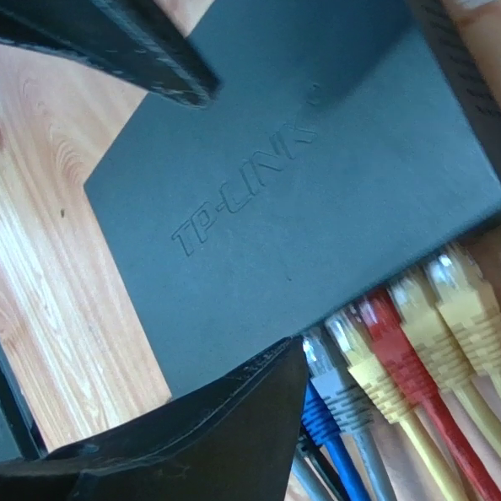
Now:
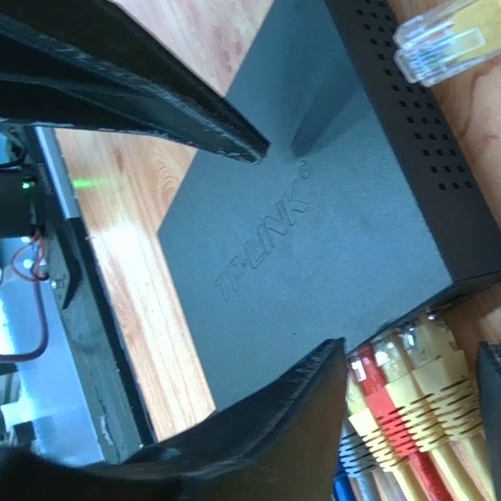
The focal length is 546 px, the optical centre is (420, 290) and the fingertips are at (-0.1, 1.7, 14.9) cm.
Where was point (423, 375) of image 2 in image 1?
[451, 308]
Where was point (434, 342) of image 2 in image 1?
[465, 273]
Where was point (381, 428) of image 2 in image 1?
[390, 375]
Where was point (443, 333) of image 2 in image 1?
[471, 266]
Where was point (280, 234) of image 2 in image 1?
[275, 171]
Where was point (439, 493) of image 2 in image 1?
[455, 437]
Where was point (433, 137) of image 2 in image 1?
[461, 62]
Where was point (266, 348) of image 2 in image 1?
[248, 298]
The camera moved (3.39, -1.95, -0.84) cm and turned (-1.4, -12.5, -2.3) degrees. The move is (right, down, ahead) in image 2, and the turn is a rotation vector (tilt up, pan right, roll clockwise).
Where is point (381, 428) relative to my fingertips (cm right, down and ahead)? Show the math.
In image 1: (390, 375)
Lens distortion: small
Without the rotation = (390, 375) rotated by (1.4, 12.5, 2.3) degrees = (507, 363)
Shift in x = 507 - 381 = 126 px
Pixels from centre = 507 - 420 = 87 px
Depth = (focal length * move right - pixels from centre * move ahead) / shift = (546 * 3.39 - 87 * (-0.84)) / 126 = (1850.94 - (-73.08)) / 126 = 1924.02 / 126 = 15.3 cm
Right of the camera = (x - centre x) * depth / focal length = (381 - 420) * 15.3 / 546 = -1.1 cm
Down from the camera = (y - centre y) * depth / focal length = (428 - 290) * 15.3 / 546 = 3.9 cm
From the fingertips = (right, down, depth) - fingertips = (-1.1, 3.9, 15.3) - (-0.1, 1.7, 14.9) = (-1.0, 2.2, 0.4) cm
Is that point where the fingertips would close? maybe
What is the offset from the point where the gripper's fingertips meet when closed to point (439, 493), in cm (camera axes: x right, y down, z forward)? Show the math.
In image 1: (455, 437)
Lens distortion: small
Without the rotation = (455, 437) rotated by (1.4, 12.5, 2.3) degrees = (572, 432)
Shift in x = 572 - 439 = 133 px
Pixels from centre = 572 - 420 = 152 px
Depth = (focal length * move right - pixels from centre * move ahead) / shift = (546 * 3.39 - 152 * (-0.84)) / 133 = (1850.94 - (-127.68)) / 133 = 1978.62 / 133 = 14.9 cm
Right of the camera = (x - centre x) * depth / focal length = (439 - 420) * 14.9 / 546 = 0.5 cm
Down from the camera = (y - centre y) * depth / focal length = (493 - 290) * 14.9 / 546 = 5.5 cm
From the fingertips = (right, down, depth) - fingertips = (0.5, 5.5, 14.9) - (-0.1, 1.7, 14.9) = (0.6, 3.8, 0.0) cm
Is that point where the fingertips would close? no
